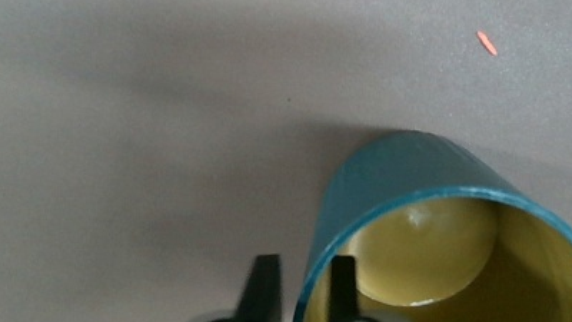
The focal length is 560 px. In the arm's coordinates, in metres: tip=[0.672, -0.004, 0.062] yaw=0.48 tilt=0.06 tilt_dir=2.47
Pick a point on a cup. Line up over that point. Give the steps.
Cup: pixel (416, 169)
Spot straight below the gripper: (304, 286)
Error right in the picture: about 0.032 m
Error up in the picture: about 0.036 m
Picture right, in the arm's axes = (cos(yaw), sin(yaw)) = (cos(0.48), sin(0.48)) = (0.887, 0.462)
Picture up, in the arm's axes = (-sin(yaw), cos(yaw)) = (-0.462, 0.887)
Move = error right * picture right + error up * picture up = 0.032 * (0.887, 0.462) + 0.036 * (-0.462, 0.887) = (0.012, 0.047) m
Target = tip + move = (0.672, -0.004) + (0.012, 0.047) = (0.684, 0.043) m
Distance to move = sqrt(0.012^2 + 0.047^2) = 0.049 m
Already lined up (within 0.02 m)? 0.049 >= 0.02, so no
